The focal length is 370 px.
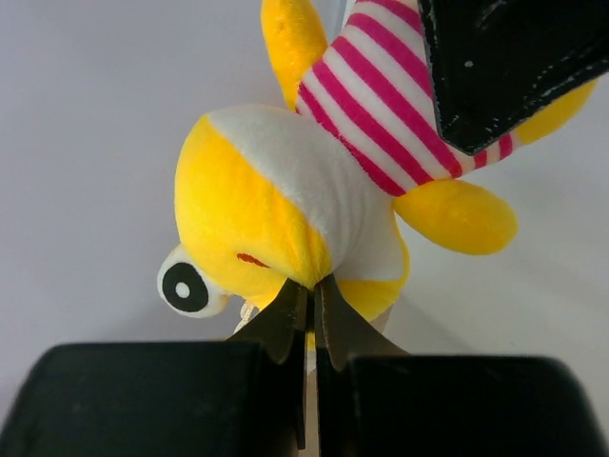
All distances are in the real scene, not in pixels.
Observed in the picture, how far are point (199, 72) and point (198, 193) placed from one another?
0.472 metres

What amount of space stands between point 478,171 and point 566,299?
0.171 meters

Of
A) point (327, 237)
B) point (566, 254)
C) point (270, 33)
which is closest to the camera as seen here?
point (327, 237)

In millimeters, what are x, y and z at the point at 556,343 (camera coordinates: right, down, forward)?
(272, 126, 406)

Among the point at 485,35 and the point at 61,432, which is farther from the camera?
the point at 485,35

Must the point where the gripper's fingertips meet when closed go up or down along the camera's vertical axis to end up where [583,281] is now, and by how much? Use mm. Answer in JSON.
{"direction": "down", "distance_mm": 34}

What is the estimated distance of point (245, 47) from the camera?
55.4 cm

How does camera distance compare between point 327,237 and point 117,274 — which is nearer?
point 327,237

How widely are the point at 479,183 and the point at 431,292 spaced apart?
16.8 cm

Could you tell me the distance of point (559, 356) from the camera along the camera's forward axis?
15.90 inches

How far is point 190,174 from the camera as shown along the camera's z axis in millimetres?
130

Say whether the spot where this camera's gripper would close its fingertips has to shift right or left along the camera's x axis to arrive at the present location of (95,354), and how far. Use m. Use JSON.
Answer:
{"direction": "left", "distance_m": 0.021}

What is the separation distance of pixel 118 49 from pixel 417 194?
0.478 meters

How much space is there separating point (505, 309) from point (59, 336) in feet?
2.119

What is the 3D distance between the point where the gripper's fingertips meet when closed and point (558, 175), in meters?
0.356

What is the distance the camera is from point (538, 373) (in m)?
0.032

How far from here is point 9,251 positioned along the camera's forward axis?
0.485 m

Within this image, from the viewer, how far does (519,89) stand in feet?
0.262

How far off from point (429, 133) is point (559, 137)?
1.108 ft

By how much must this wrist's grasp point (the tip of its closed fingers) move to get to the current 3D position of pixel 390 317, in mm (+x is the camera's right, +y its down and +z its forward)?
(129, 122, 446)

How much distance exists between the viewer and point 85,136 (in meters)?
0.481

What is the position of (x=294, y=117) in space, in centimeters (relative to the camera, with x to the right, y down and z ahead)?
(-0.5, -4.1, 13.5)

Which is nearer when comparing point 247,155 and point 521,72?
point 521,72

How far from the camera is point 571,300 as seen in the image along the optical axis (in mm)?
389

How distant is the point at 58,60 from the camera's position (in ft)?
1.415

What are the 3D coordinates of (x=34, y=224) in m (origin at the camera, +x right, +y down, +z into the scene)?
(-0.366, -0.007, 0.489)

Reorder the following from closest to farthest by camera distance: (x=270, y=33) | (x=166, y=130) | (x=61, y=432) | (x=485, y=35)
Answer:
(x=61, y=432)
(x=485, y=35)
(x=270, y=33)
(x=166, y=130)
